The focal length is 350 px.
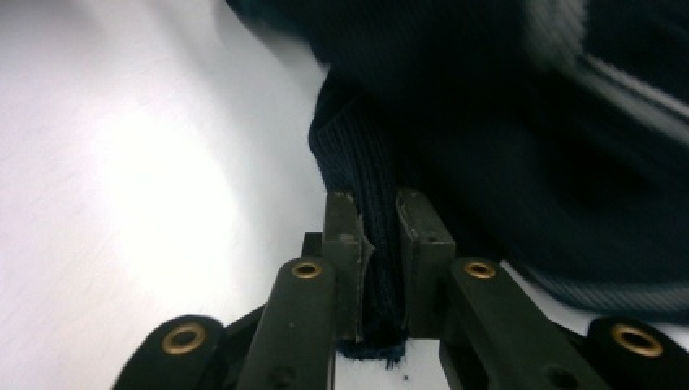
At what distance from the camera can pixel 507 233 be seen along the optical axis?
0.103 metres

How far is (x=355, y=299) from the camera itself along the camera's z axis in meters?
0.079

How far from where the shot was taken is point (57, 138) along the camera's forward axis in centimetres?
15.3

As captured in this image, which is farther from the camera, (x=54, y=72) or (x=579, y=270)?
(x=54, y=72)

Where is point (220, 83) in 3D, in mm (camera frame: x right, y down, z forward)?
(-60, -54, 171)

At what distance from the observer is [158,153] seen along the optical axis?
0.502 feet

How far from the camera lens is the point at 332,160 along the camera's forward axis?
10.2 cm

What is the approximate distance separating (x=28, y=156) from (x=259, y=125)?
9.7 centimetres

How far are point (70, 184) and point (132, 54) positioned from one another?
0.241 feet

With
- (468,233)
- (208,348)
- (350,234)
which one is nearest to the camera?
(208,348)

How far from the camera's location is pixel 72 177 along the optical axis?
14.6cm

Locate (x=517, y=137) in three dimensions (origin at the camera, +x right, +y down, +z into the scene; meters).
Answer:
(0.046, -0.015, 0.093)

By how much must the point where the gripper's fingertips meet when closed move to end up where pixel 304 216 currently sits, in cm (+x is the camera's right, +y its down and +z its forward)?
(-2.5, 0.3, 3.2)

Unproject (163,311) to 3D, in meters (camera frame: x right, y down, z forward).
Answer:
(-0.065, 0.042, 0.126)

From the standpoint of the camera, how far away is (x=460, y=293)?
65 mm

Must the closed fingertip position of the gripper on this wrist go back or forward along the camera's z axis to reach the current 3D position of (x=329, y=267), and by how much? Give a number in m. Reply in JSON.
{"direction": "back", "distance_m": 0.041}

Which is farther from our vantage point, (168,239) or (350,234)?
(168,239)

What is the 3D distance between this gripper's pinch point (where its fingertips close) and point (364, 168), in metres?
0.021

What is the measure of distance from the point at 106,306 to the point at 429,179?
0.122 meters

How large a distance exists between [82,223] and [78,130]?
0.150ft

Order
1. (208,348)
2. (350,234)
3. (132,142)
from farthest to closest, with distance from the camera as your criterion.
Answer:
(132,142), (350,234), (208,348)

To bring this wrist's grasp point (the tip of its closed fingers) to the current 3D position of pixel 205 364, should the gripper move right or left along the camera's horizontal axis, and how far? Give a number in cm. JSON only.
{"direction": "left", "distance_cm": 2.9}

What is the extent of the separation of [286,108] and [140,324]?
4.20 inches

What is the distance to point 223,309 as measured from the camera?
0.127m

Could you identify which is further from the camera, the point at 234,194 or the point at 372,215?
the point at 234,194

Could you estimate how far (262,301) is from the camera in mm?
129
